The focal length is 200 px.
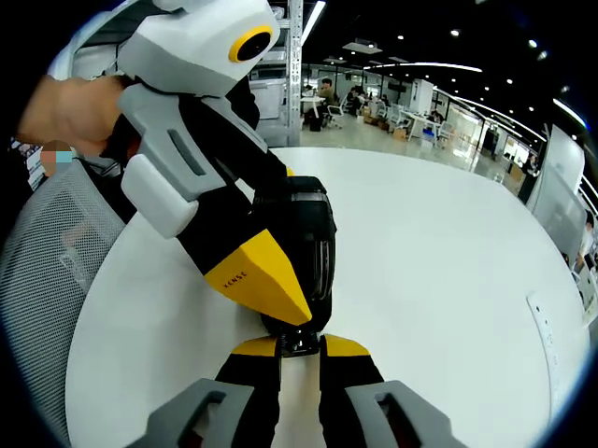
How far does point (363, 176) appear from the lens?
33.0cm

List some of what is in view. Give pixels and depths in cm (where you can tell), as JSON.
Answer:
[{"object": "tape measure", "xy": [308, 239], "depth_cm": 9.0}, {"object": "grey mesh chair", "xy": [47, 260]}]

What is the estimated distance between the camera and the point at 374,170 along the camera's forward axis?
361 mm

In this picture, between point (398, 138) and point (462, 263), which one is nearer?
point (462, 263)

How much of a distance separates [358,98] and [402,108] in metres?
1.349

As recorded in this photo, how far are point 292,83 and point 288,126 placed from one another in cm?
21.2

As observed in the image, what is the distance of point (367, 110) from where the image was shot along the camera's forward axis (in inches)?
163.81

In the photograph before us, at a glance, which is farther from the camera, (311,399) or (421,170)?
(421,170)

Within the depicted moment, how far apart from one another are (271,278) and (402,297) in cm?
13.7

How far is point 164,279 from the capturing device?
0.162 meters

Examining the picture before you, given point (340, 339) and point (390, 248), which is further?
point (390, 248)

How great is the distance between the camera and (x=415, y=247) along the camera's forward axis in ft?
0.658

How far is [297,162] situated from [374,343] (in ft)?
1.132

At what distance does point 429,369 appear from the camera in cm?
10.4

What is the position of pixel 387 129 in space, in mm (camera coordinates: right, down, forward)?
(2016, -2561, 3828)

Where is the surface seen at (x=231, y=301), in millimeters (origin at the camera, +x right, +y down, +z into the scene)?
(-59, 53, 152)

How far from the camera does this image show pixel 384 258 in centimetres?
18.9

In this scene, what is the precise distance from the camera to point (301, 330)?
11.7 centimetres
